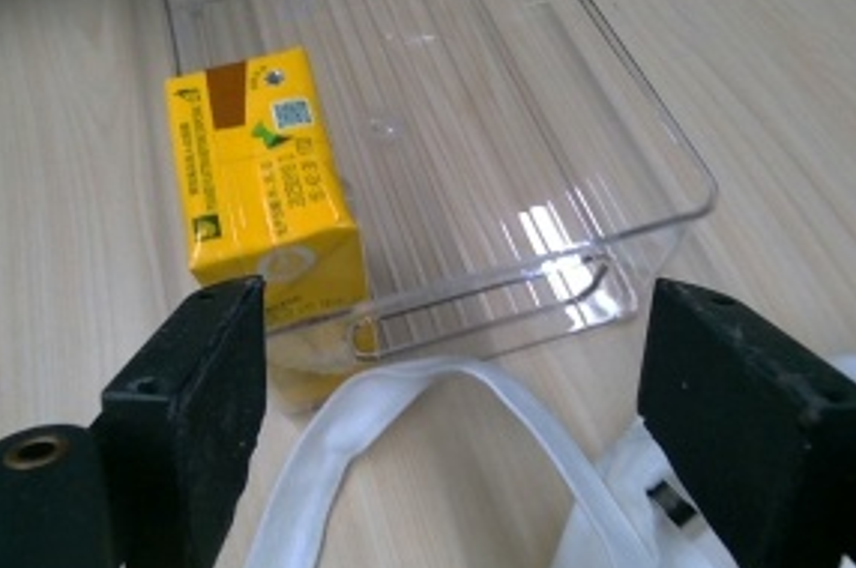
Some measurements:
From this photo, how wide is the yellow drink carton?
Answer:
About 3.7 cm, judging by the image.
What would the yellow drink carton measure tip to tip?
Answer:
7.3 cm end to end.
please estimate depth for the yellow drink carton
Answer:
15.7 cm from the camera.
